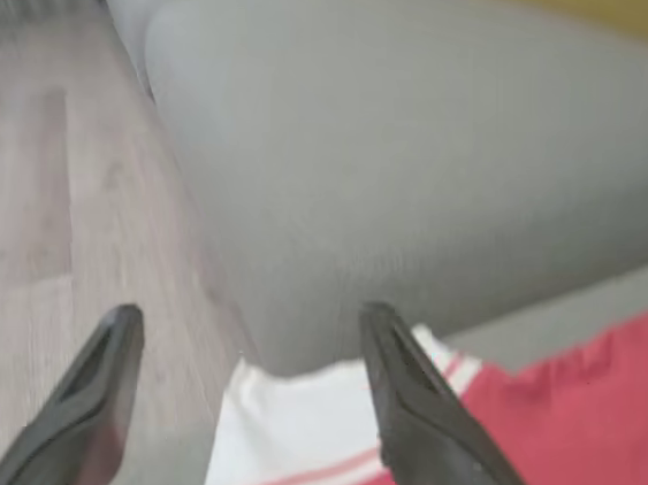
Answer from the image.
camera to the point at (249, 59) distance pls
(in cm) 80 centimeters
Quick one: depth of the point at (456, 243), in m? 0.46 meters
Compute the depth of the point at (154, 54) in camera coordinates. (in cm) 113 centimeters
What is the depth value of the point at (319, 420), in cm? 29 centimeters
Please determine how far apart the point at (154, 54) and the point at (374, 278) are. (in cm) 88 centimeters
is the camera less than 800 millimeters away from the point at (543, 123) yes
